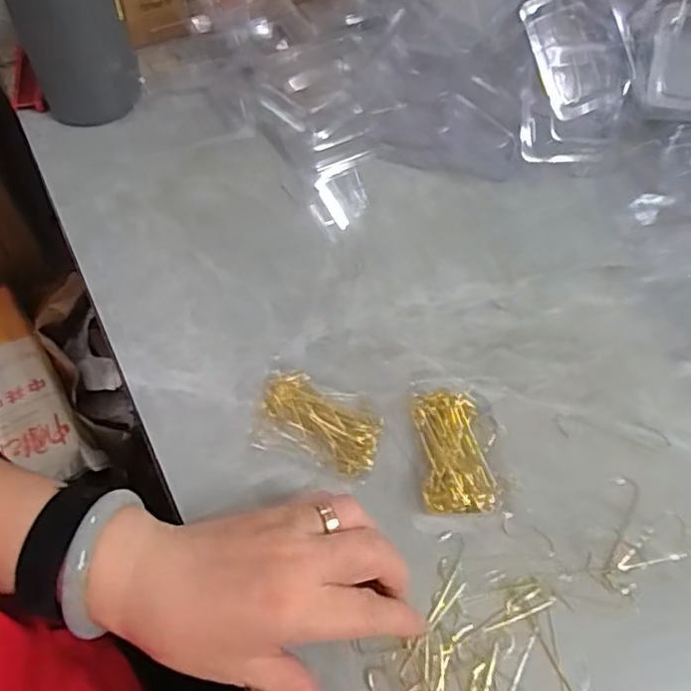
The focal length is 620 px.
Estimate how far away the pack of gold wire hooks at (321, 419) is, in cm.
37.1
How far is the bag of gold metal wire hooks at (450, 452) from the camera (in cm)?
35.4
